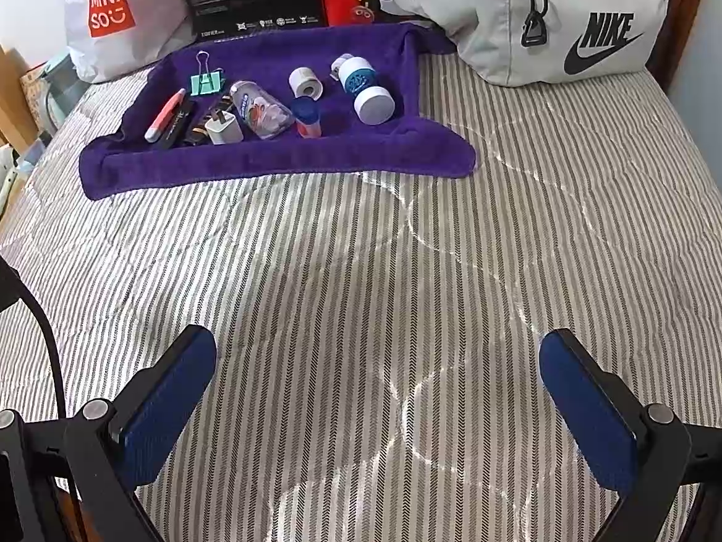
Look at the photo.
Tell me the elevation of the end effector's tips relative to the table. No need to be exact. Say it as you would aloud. Twelve centimetres.
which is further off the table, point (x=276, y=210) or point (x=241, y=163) Point (x=241, y=163).
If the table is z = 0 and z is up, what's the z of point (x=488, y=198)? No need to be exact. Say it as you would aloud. Zero centimetres.
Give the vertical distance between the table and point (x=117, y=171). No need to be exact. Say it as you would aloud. Two centimetres.
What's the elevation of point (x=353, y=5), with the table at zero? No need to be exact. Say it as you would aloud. Five centimetres.
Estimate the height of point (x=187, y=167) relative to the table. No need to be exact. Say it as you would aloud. Two centimetres.
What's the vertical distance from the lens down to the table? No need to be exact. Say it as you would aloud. Twenty-five centimetres.
